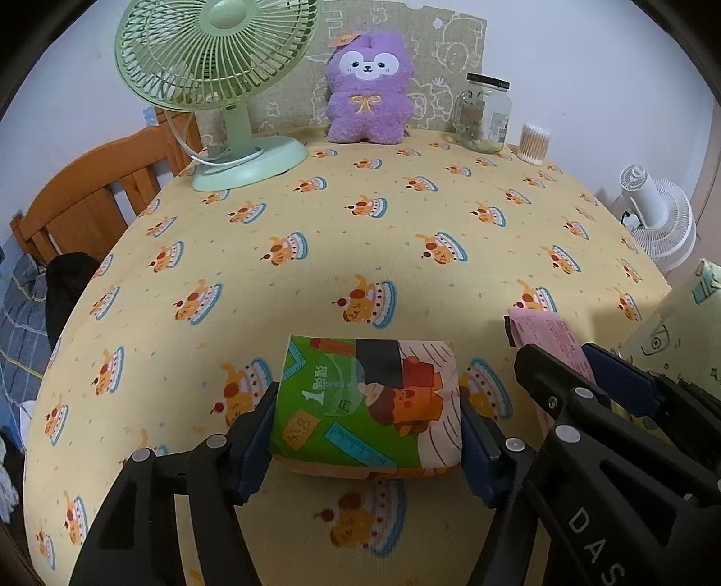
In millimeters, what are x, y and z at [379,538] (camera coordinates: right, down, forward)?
(7, 92, 87)

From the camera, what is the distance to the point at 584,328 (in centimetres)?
15.3

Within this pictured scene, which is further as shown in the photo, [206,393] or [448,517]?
[206,393]

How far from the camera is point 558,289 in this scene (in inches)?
6.95

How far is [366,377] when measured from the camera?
0.340 ft

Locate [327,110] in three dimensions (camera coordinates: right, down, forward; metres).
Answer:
(-0.057, -0.328, 0.353)

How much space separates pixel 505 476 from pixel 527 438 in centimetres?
6.4

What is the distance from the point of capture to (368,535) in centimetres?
8.8

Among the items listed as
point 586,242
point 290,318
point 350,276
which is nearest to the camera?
point 290,318

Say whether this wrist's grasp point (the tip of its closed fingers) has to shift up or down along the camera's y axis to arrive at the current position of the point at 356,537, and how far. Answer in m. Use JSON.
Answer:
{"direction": "down", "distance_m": 0.057}

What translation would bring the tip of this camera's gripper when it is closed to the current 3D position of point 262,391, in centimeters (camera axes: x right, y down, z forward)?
(-5.1, 0.4, 0.0)

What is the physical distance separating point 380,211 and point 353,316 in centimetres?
12.1

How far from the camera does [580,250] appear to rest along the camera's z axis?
0.211 m

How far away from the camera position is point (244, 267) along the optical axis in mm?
189

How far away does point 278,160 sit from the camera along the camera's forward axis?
0.303 metres

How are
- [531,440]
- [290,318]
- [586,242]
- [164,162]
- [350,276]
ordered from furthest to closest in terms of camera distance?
[164,162] > [586,242] > [350,276] > [290,318] > [531,440]

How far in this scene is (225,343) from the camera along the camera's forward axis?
14.8 centimetres

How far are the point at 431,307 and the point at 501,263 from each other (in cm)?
7.8

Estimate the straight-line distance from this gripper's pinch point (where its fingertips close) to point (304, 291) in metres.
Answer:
0.075

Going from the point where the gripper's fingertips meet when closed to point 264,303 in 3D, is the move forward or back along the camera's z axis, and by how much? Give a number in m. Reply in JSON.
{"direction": "forward", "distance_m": 0.037}

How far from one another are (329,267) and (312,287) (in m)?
0.021

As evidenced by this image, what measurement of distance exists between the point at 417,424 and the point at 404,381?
1.8 cm

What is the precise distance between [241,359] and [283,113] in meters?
0.495

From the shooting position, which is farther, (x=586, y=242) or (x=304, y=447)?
(x=586, y=242)

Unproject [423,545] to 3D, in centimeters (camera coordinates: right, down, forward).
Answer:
(2.5, 9.6, 8.4)

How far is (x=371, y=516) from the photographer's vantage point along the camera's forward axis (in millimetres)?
94

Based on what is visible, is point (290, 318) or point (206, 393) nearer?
point (206, 393)
